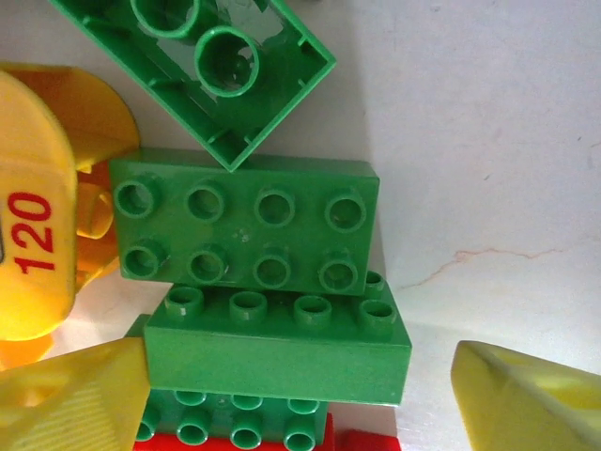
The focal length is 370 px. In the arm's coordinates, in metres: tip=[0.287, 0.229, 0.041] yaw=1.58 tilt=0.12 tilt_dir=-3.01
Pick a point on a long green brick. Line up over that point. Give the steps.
Long green brick: at (277, 348)
Spot straight below the gripper: (304, 357)
Offset right in the picture ~ -0.007 m
Offset up in the picture ~ 0.006 m
Picture right, in the arm's axes = (cos(yaw), sin(yaw)) = (cos(1.58), sin(1.58)) = (-0.009, 1.000)
Picture up, in the arm's axes = (-sin(yaw), cos(yaw)) = (-1.000, -0.009)
Move = offset right * picture right + offset up * picture up = -0.007 * (-0.009, 1.000) + 0.006 * (-1.000, -0.009) = (-0.006, -0.007) m
Target = tip + move = (0.287, 0.229) + (-0.006, -0.007) = (0.281, 0.222) m
Distance to move = sqrt((-0.006)**2 + (-0.007)**2) = 0.009 m
Lined up before moving (within 0.02 m)? 0.009 < 0.02, so yes
